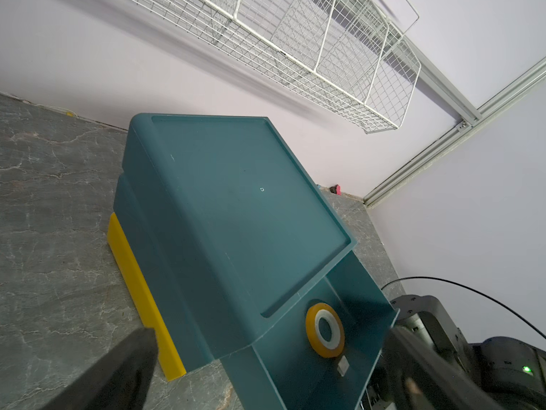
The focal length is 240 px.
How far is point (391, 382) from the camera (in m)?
0.090
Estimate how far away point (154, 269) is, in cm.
25.0
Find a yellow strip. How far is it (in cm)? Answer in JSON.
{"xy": [170, 361], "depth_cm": 28.0}
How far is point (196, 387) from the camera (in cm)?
32.1
